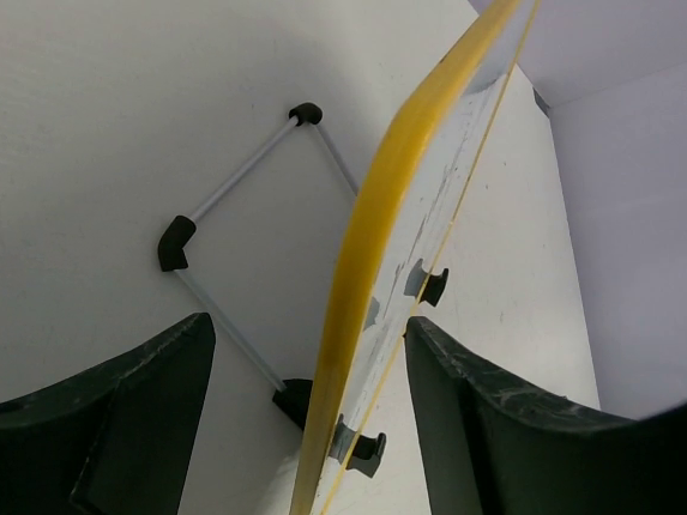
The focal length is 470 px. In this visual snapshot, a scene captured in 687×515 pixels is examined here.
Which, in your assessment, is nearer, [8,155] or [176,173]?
[8,155]

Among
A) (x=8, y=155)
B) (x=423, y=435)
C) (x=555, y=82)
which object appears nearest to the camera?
(x=423, y=435)

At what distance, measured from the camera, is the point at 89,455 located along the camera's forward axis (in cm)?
7.1

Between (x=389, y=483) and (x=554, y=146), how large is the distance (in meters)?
0.884

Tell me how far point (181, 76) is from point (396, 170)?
199mm

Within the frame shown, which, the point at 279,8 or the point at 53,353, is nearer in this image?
the point at 53,353

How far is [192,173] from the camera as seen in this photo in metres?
0.221

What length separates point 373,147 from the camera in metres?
0.367

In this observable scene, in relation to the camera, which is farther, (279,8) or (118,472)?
(279,8)

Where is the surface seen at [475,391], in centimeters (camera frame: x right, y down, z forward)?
(2.4, 2.4, 8.6)

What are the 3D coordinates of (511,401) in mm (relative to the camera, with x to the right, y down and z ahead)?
(28, 24, 80)

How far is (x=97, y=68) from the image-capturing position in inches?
7.53

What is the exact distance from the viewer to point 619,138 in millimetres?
968

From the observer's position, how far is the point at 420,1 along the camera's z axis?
1.655 feet

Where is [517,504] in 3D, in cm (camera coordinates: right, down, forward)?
(2.4, 3.5, 6.5)

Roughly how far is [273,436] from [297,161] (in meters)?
0.159

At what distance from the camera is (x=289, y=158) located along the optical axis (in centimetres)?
28.2

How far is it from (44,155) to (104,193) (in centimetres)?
2.5

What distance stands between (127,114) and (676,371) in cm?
103.9

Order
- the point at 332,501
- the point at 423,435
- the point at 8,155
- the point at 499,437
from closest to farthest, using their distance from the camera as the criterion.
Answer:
the point at 499,437 < the point at 423,435 < the point at 8,155 < the point at 332,501

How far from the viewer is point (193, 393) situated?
12.8cm

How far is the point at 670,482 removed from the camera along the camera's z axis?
4.1 cm

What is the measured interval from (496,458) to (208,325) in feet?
0.326
